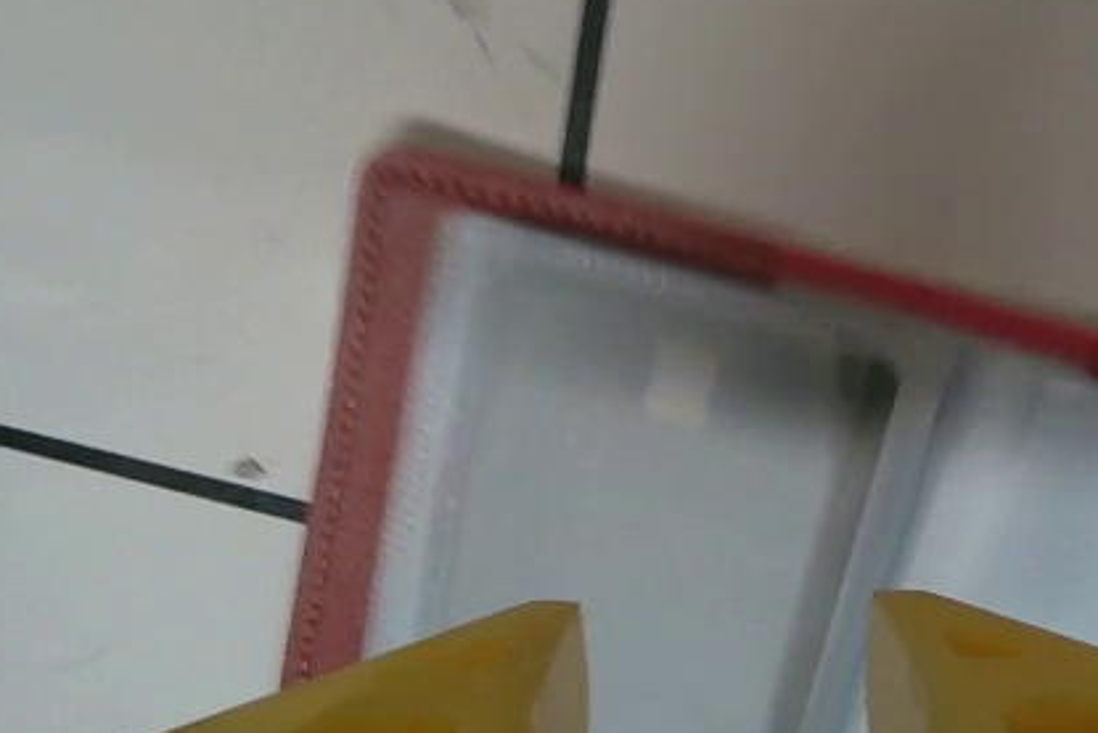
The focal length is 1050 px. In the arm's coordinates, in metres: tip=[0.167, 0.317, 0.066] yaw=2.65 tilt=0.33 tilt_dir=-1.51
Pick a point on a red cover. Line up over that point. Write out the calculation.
Red cover: pixel (414, 186)
Going straight down, the gripper lands at: (786, 463)
Gap right in the picture: about -0.052 m
Gap up in the picture: about 0.037 m
Picture right, in the arm's axes = (cos(yaw), sin(yaw)) = (cos(2.65), sin(2.65)) = (-0.882, 0.472)
Picture up, in the arm's axes = (-sin(yaw), cos(yaw)) = (-0.472, -0.882)
Move = gap right * picture right + gap up * picture up = -0.052 * (-0.882, 0.472) + 0.037 * (-0.472, -0.882) = (0.028, -0.057) m
New position = tip + move = (0.167, 0.317) + (0.028, -0.057) = (0.195, 0.260) m
Length of the move = sqrt(0.028^2 + (-0.057)^2) = 0.064 m
Already lined up (within 0.02 m)? 0.064 >= 0.02, so no
